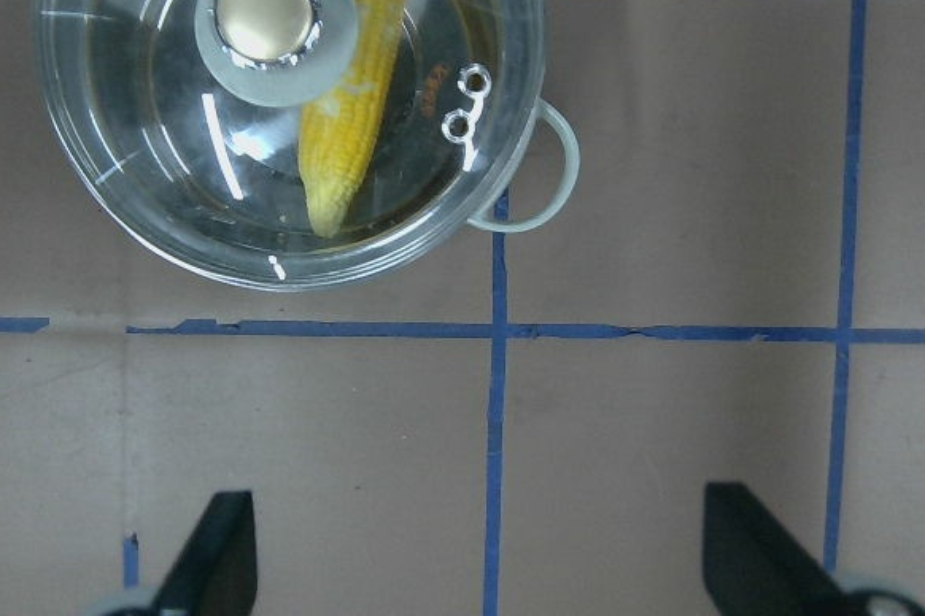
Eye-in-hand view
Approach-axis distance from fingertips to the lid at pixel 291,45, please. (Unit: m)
The forward offset of the lid at pixel 291,45 from the gripper's fingertips along the approach axis is 0.144 metres.
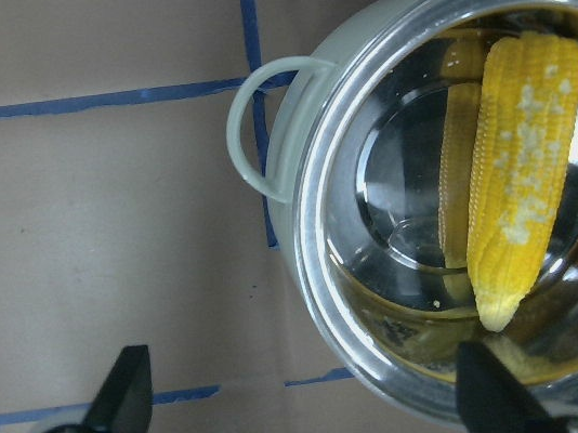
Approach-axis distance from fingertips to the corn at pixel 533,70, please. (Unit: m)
The forward offset of the corn at pixel 533,70 from the gripper's fingertips along the approach axis is 0.123 metres.
